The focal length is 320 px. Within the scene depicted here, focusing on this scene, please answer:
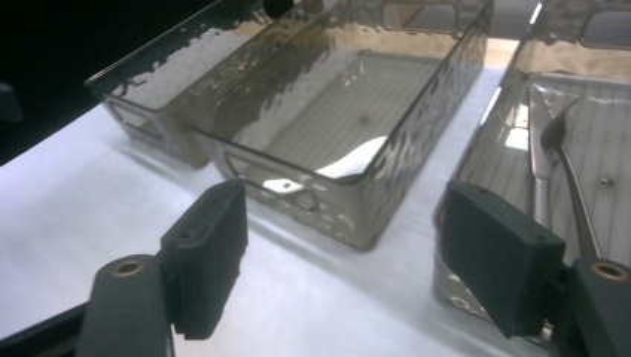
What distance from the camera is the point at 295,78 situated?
0.331 metres

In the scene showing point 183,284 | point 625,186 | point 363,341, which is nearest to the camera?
point 183,284

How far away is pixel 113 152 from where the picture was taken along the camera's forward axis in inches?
15.17

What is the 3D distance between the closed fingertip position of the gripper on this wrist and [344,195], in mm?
70

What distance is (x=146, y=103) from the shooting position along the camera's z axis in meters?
0.409

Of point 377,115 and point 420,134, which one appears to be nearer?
point 420,134

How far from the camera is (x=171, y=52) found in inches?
16.41

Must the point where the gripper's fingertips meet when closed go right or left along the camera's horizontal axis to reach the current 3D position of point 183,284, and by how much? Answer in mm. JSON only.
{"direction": "left", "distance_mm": 36}

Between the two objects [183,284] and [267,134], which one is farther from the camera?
[267,134]

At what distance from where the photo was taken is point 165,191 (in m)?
0.319

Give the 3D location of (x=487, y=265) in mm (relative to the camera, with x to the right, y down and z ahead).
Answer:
(42, 21, 78)

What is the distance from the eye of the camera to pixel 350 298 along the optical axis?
209 millimetres

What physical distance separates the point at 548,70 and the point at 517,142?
0.336 feet

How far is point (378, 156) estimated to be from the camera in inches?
7.20

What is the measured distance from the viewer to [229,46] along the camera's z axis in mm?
486

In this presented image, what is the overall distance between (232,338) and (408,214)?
0.486 feet

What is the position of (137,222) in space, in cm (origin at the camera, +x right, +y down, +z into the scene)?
(-16.4, 4.1, 29.8)

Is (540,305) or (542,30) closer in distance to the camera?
(540,305)

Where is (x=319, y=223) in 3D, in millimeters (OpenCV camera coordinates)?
(3, 33, 234)

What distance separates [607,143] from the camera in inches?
9.61

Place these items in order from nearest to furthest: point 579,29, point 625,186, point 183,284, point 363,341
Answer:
point 183,284, point 363,341, point 625,186, point 579,29

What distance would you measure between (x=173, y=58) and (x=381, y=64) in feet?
0.880

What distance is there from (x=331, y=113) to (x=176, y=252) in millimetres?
292

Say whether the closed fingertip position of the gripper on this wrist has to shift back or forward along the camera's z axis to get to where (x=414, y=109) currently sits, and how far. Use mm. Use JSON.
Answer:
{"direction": "forward", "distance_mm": 93}

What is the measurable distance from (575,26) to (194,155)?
360 millimetres

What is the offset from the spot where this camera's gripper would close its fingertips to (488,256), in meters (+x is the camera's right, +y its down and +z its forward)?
(0.033, 0.012, -0.035)

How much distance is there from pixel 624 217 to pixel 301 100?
27.9 centimetres
